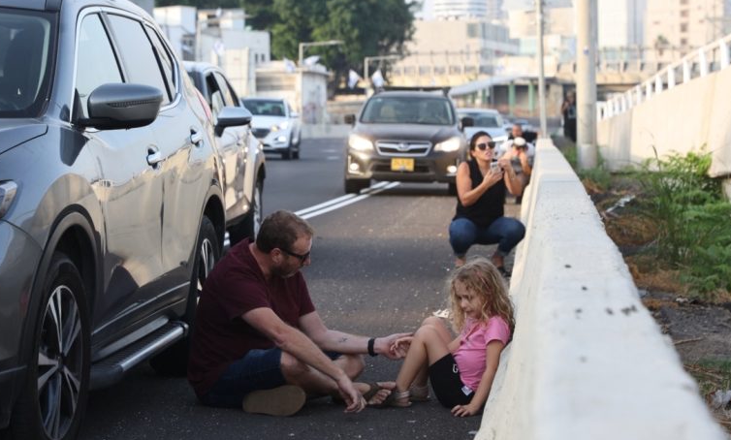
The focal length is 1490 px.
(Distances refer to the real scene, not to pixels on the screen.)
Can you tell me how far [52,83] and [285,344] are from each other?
152 centimetres

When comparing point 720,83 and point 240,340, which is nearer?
point 240,340

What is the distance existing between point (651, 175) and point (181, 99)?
18.1 feet

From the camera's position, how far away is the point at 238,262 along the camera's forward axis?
258 inches

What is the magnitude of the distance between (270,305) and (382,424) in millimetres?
815

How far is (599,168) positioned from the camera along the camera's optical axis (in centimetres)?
2332

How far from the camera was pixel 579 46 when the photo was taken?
2513 centimetres

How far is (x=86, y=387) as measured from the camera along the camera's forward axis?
5510 mm

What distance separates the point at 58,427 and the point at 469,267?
2.07 m

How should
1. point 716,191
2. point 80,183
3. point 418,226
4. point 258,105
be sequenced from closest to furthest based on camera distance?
point 80,183
point 716,191
point 418,226
point 258,105

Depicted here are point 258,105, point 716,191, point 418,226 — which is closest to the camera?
point 716,191

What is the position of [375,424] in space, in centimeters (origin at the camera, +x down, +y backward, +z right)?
(87, -629, 4)

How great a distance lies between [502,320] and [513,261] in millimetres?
6593

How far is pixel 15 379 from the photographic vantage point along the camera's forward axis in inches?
188

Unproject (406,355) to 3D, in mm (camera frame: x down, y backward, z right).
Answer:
(612, -6742, 187)

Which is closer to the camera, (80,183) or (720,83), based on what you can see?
(80,183)

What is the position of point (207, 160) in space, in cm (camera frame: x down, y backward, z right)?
(-31, -775, -82)

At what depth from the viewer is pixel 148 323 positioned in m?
6.55

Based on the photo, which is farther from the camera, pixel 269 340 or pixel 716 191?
pixel 716 191

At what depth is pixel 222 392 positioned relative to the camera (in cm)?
652

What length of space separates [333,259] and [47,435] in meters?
8.12

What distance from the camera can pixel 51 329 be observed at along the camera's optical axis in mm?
5174

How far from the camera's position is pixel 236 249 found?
6652 mm
